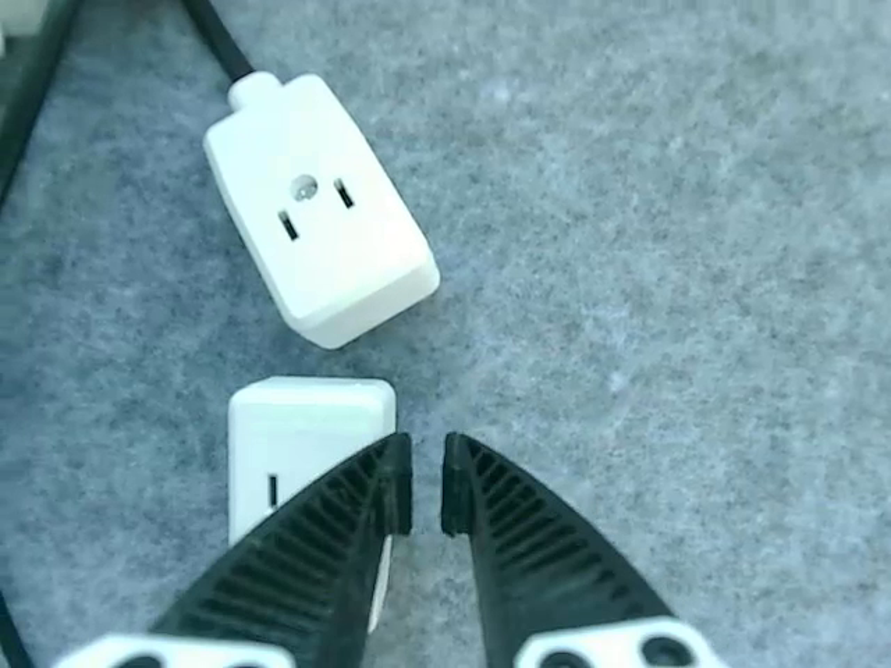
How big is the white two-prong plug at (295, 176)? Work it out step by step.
Physical size ≈ 6.0 cm
Edge pixels: (240, 79), (380, 322)
Size in pixels = √((380 - 240)² + (322 - 79)²) = 280 px
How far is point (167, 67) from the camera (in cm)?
14.9
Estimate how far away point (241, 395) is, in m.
0.122
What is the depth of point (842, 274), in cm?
14.4
